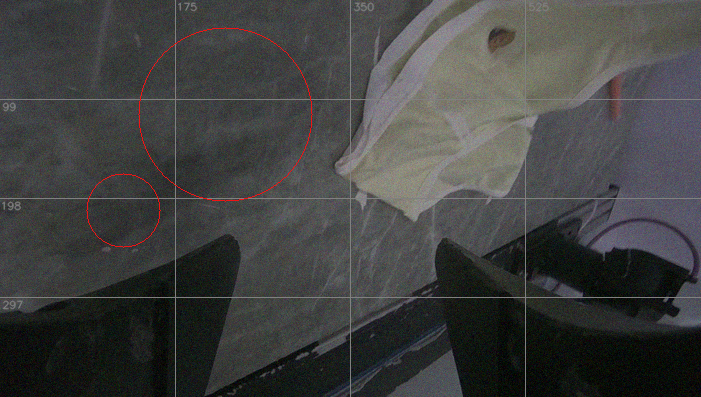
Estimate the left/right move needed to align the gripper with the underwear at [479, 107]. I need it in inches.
About 3.9 inches right.

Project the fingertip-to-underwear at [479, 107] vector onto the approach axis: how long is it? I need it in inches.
5.2 inches along the approach axis.

